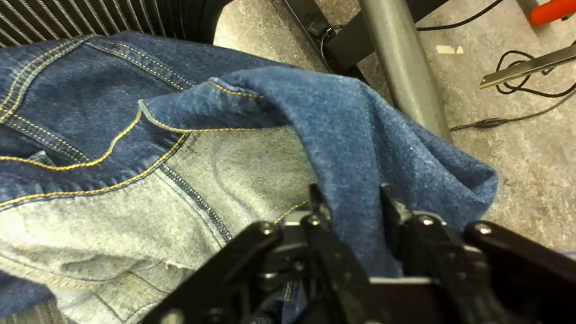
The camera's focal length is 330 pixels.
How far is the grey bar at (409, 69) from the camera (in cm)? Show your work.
Actual span ≈ 2.9 cm
Edges: (386, 78), (428, 63)
Span in the image = sqrt((428 - 386)^2 + (78 - 63)^2) = 45 px
Depth = focal length * actual span / span in the image = 330 * 2.9 / 45 = 21.3 cm
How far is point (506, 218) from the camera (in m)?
1.068
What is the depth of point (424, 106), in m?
0.204
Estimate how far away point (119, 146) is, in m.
0.240
